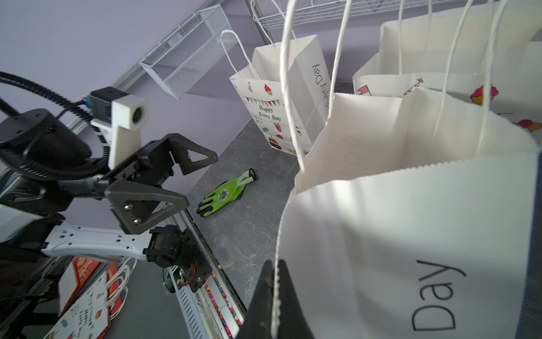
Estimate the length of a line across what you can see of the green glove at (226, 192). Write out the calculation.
True size: about 23.3 cm
Endpoints: (197, 209), (255, 177)
Size in the image = sqrt((255 - 197)^2 + (209 - 177)^2) = 66 px
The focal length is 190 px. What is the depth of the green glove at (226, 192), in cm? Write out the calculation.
Distance from the camera = focal length * true size / size in the image = 190 * 23.3 / 66 = 67.1 cm
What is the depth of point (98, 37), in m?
0.522
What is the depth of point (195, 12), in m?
0.638
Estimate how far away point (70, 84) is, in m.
0.517
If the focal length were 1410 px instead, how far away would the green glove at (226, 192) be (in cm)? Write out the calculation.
Distance from the camera = focal length * true size / size in the image = 1410 * 23.3 / 66 = 497.8 cm
